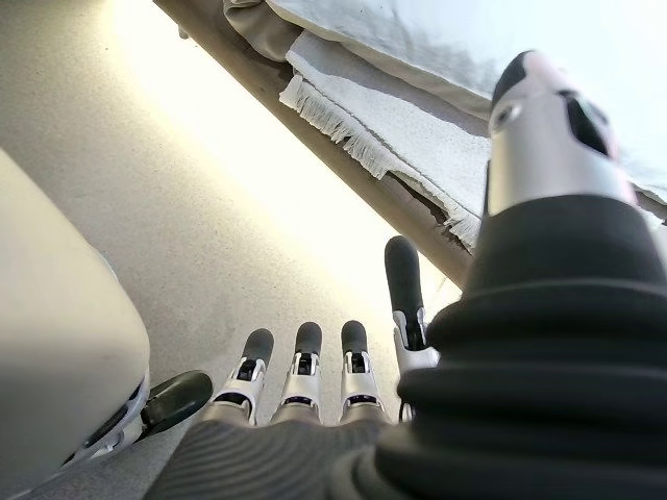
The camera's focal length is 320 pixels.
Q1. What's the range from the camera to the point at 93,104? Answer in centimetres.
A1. Approximately 58.1cm.

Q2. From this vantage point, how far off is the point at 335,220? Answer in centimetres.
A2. Approximately 66.1cm.

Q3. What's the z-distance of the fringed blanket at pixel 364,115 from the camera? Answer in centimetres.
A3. Approximately 50.5cm.

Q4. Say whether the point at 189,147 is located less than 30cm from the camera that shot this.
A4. Nope.

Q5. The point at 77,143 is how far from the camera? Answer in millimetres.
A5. Approximately 556mm.

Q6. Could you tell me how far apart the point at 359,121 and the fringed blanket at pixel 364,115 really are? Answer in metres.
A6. Approximately 0.014m.

